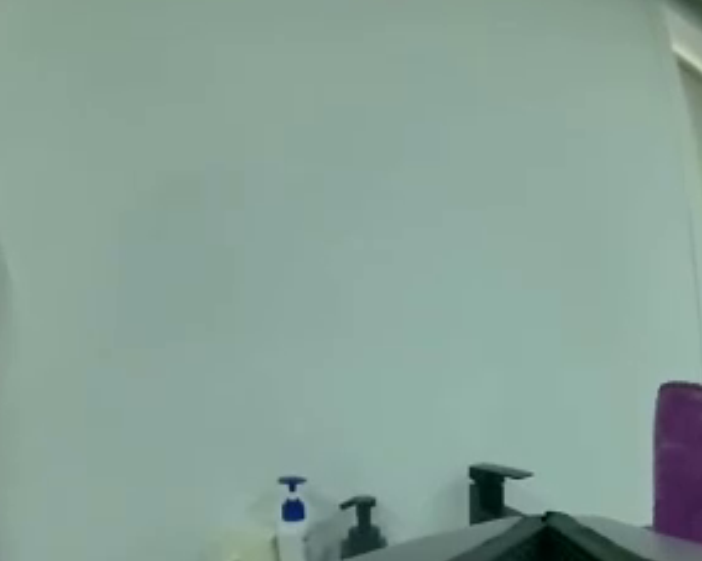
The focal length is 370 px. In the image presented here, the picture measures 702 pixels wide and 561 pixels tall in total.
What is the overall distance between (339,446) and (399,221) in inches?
14.85

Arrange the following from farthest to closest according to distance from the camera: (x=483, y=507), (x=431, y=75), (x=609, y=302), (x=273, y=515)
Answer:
(x=431, y=75) > (x=609, y=302) > (x=273, y=515) > (x=483, y=507)

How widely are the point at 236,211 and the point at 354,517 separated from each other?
514 millimetres

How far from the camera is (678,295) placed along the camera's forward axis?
24.92 inches

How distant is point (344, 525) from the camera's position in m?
0.535

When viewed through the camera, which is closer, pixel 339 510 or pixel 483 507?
pixel 483 507

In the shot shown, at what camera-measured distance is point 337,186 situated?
66.4 cm

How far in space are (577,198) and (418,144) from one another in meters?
0.344

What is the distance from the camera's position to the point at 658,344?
605mm

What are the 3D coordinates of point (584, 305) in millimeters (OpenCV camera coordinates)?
(442, 41, 623)

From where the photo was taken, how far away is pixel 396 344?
603mm

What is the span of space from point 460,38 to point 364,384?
74.4 cm

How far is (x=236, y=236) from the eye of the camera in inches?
25.20

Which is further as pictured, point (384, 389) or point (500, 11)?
point (500, 11)

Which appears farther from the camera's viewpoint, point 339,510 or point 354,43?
point 354,43

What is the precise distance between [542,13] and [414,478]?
1.113 m

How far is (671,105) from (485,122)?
64.3cm

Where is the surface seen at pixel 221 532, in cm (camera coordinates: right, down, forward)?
(-22.6, 36.4, 53.4)

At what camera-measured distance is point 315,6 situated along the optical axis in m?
0.762

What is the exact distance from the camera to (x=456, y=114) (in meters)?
0.704

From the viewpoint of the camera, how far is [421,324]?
0.611 metres

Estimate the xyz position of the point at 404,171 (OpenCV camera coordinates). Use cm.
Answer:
(8.6, -19.5, 67.2)

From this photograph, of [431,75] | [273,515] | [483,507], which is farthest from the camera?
[431,75]
